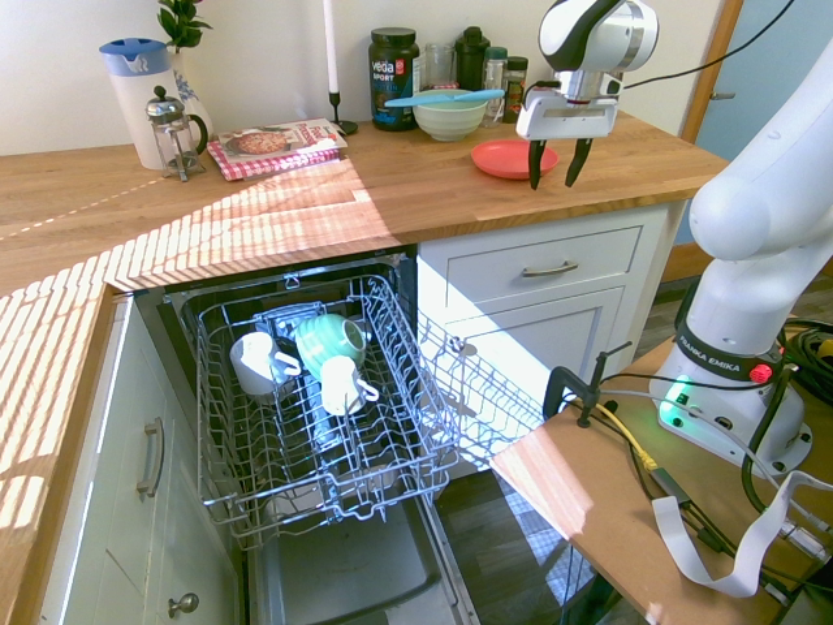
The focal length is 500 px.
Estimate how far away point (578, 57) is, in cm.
72.7
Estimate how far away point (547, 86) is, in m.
0.861
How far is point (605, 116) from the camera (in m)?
0.929
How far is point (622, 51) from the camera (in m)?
0.738
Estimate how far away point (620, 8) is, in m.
0.717
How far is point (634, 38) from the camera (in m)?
0.729
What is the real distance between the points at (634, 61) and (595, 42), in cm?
8.9
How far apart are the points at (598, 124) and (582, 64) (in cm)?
20.9
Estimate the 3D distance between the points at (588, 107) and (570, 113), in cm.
3.9
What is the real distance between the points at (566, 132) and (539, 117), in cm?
7.1
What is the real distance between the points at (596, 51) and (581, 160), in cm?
26.5
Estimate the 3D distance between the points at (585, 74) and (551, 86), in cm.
5.6
